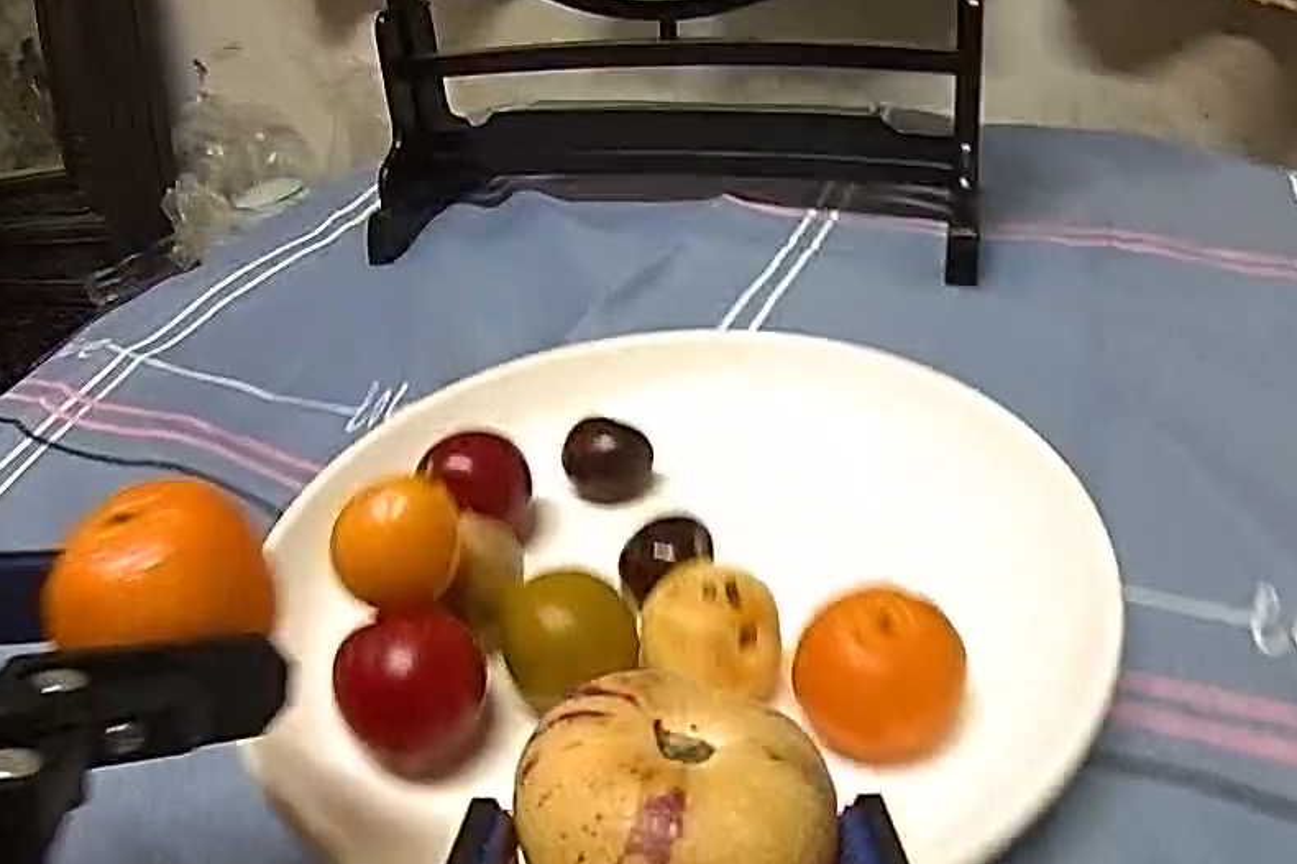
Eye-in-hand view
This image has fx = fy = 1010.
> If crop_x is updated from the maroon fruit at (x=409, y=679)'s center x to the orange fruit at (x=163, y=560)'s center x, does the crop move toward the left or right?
left
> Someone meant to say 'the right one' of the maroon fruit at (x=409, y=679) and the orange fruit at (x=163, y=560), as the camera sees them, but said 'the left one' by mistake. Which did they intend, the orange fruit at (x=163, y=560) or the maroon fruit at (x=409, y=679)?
the maroon fruit
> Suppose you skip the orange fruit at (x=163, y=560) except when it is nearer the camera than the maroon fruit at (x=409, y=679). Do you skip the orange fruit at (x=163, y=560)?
no
